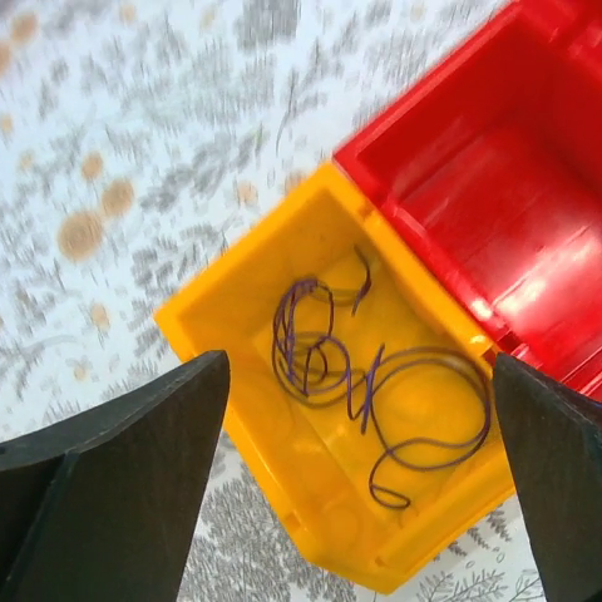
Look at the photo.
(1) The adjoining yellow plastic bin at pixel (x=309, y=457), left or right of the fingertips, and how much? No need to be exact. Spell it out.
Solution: Twenty-eight millimetres to the left.
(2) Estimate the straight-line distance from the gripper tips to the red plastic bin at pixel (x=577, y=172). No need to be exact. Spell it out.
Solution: Two hundred three millimetres.
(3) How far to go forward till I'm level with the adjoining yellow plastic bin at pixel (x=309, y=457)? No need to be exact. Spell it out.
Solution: Twenty-two millimetres.
